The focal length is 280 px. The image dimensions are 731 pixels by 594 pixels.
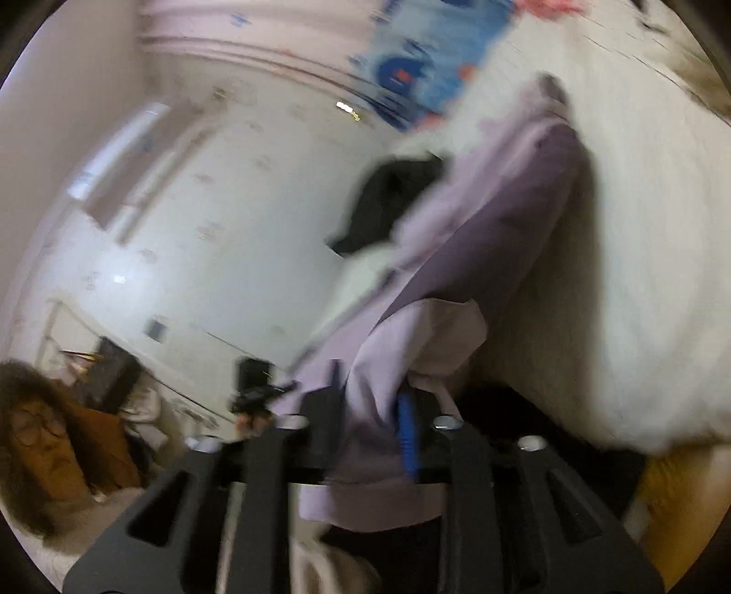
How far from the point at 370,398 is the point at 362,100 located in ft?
5.00

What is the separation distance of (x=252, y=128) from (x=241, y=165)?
0.34 meters

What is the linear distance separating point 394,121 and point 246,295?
3.817 ft

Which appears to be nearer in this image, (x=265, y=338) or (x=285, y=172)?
(x=265, y=338)

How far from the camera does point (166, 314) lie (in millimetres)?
1091

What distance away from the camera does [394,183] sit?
1025 millimetres

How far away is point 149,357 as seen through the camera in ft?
3.30

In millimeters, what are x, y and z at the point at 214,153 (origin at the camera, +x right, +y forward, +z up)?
(-901, 1368, 883)

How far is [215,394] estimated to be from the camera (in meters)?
1.09

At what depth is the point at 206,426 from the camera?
102.6 cm

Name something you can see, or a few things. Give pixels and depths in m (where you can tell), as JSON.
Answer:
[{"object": "black garment", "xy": [389, 201], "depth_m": 1.006}, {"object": "person", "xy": [41, 439]}]

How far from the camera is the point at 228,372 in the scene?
3.713 ft

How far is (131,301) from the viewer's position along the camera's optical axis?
1029mm

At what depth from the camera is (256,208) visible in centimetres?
137.5

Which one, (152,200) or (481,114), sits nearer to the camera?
(481,114)

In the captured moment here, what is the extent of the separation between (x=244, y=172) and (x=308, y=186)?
39.5 cm

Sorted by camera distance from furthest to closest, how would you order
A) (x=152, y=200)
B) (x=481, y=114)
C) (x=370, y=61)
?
(x=152, y=200) > (x=370, y=61) > (x=481, y=114)

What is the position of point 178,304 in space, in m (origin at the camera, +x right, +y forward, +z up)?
(-0.872, 1.123, -0.028)
